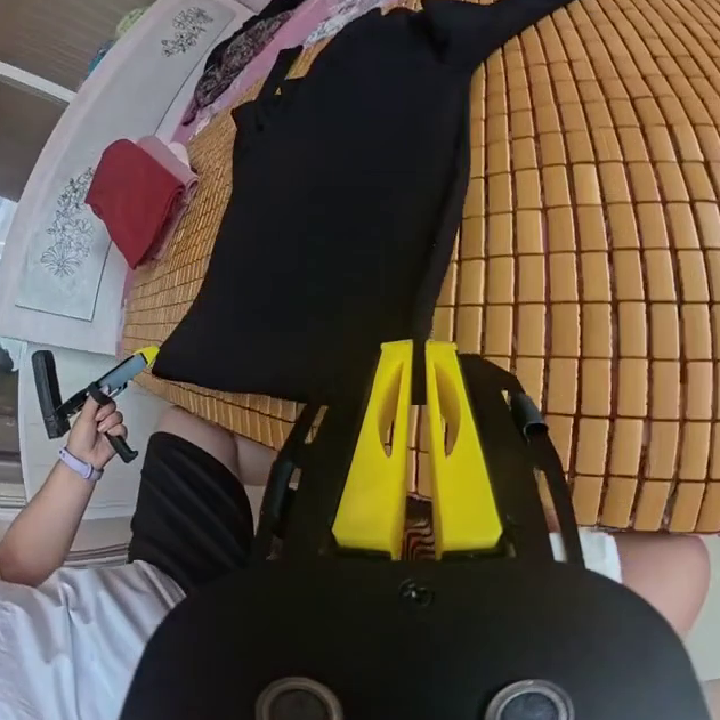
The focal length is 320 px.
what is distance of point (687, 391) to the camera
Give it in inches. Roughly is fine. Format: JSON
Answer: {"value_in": 5}
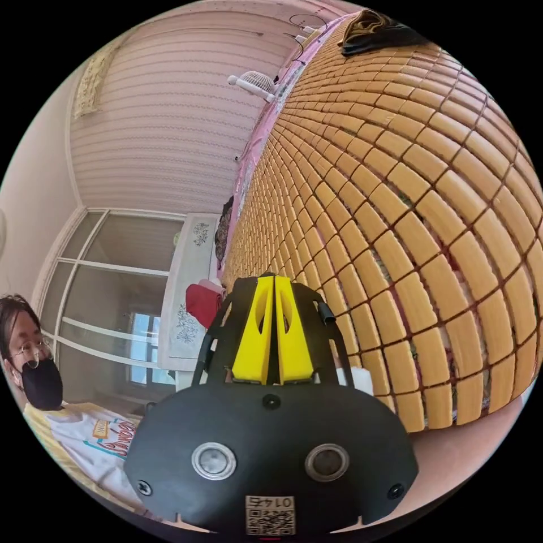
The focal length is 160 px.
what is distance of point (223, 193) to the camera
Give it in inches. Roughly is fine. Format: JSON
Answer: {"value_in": 65}
